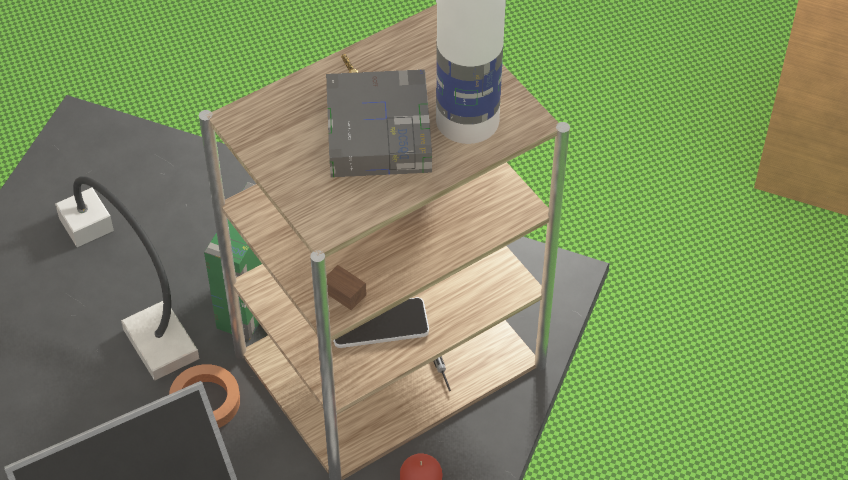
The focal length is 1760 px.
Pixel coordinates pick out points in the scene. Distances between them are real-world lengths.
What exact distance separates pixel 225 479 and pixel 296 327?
0.873 ft

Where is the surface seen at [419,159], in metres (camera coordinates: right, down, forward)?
(-0.006, -0.108, 2.356)

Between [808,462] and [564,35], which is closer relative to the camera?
[808,462]

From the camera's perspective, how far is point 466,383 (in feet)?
9.419

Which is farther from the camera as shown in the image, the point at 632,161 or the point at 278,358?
the point at 632,161

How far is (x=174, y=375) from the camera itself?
113.96 inches

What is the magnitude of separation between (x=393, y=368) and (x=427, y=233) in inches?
9.01

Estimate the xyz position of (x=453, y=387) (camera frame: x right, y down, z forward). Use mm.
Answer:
(48, 241, 2866)

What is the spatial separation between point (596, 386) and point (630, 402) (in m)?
0.083

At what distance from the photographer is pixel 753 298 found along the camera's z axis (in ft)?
13.245

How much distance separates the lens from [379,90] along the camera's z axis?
2414 millimetres

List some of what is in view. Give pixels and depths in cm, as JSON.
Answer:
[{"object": "phone", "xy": [390, 326], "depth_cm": 269.2}]

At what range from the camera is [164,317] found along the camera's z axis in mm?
2895

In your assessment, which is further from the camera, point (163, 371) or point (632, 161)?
point (632, 161)

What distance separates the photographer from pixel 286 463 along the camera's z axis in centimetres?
279.4

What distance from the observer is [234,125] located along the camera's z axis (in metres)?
2.432

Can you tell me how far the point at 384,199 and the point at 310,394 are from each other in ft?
1.986

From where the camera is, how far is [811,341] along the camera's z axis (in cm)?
396.5
